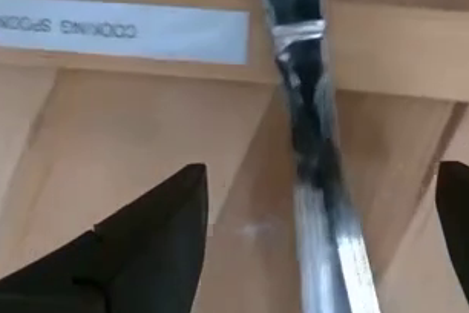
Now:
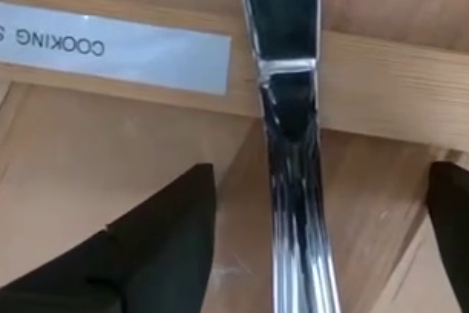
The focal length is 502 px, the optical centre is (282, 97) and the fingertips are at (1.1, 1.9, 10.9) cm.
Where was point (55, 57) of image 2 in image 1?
[96, 43]
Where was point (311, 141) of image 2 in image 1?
[327, 109]
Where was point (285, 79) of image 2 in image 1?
[298, 49]
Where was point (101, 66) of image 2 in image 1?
[135, 48]
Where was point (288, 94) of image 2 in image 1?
[303, 63]
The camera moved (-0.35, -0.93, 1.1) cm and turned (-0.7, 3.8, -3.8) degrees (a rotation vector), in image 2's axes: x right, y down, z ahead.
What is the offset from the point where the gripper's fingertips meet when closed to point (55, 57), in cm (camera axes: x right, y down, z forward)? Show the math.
Match in image 1: (96, 43)
Lens distortion: small
Without the rotation = (96, 43) rotated by (0.7, -3.8, 3.8) degrees = (61, 22)
Disparity in y = 22 − 57 = -35 px
Pixels from centre = 22 − 97 = -75 px
Depth = (focal length × move down − pixels from centre × move ahead) ÷ disparity = (502 × (-0.93) − (-75) × 1.1) ÷ (-35) = (-466.86 − (-82.5)) ÷ (-35) = -384.36 ÷ (-35) = 11.0 cm
Right of the camera = (x − centre x) × depth ÷ focal length = (55 − 282) × 11.0 ÷ 502 = -5.0 cm
Down from the camera = (y − centre y) × depth ÷ focal length = (57 − 97) × 11.0 ÷ 502 = -0.9 cm
Offset = (right, down, depth) − fingertips = (-5.0, -0.9, 11.0) − (1.1, 1.9, 10.9) = (-6.1, -2.8, 0.1) cm
Would closing now pinch that exact spot? no
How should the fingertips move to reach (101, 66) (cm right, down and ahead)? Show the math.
Match in image 1: (135, 48)
Lens distortion: small
Without the rotation = (135, 48) rotated by (0.7, -3.8, 3.8) degrees = (102, 30)
Disparity in y = 30 − 66 = -36 px
Pixels from centre = 30 − 97 = -67 px
Depth = (focal length × move down − pixels from centre × move ahead) ÷ disparity = (502 × (-0.93) − (-67) × 1.1) ÷ (-36) = (-466.86 − (-73.7)) ÷ (-36) = -393.16 ÷ (-36) = 10.9 cm
Right of the camera = (x − centre x) × depth ÷ focal length = (101 − 282) × 10.9 ÷ 502 = -3.9 cm
Down from the camera = (y − centre y) × depth ÷ focal length = (66 − 97) × 10.9 ÷ 502 = -0.7 cm
Offset = (right, down, depth) − fingertips = (-3.9, -0.7, 10.9) − (1.1, 1.9, 10.9) = (-5.0, -2.6, 0.0) cm
Would closing now pinch that exact spot? no
